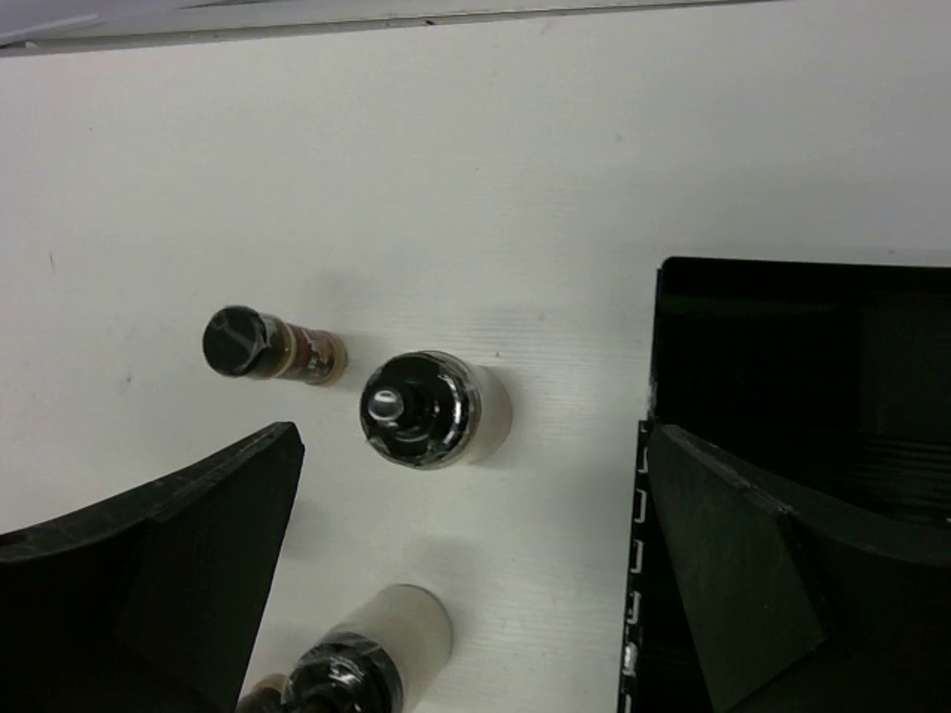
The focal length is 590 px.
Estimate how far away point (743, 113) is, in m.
0.375
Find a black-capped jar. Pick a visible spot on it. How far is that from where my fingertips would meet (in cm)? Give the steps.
Where the fingertips would meet: pixel (470, 436), depth ≈ 14.9 cm
Black-capped jar: pixel (434, 409), depth ≈ 28.3 cm
Ahead = object depth - fingertip depth = 28.3 - 14.9 = 13.4 cm
Right of the fingertips ≈ -1.7 cm
Down from the fingertips ≈ 0.6 cm
Total distance = sqrt(ahead^2 + right^2 + down^2) = sqrt(13.4^2 + (-1.7)^2 + 0.6^2) = 13.5 cm
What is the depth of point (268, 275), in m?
0.444
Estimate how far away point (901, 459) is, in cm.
32.8
